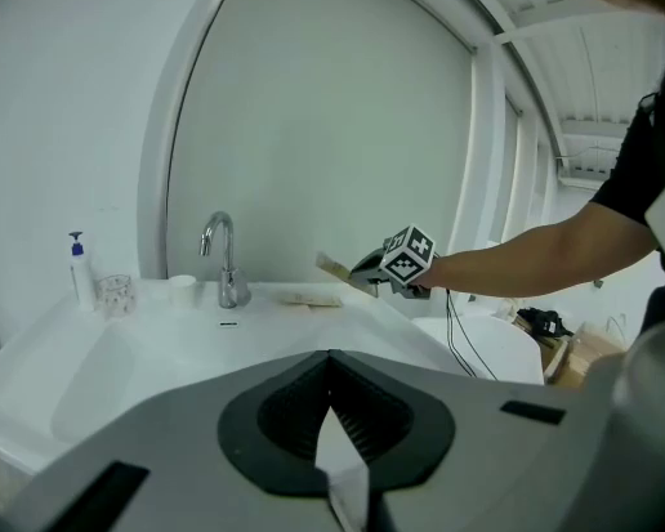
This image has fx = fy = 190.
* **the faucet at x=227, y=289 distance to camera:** 46.3 centimetres
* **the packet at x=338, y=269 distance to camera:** 45.3 centimetres
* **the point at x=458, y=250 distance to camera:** 120.7 centimetres
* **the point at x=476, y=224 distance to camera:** 109.8 centimetres
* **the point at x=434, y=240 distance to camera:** 114.4 centimetres
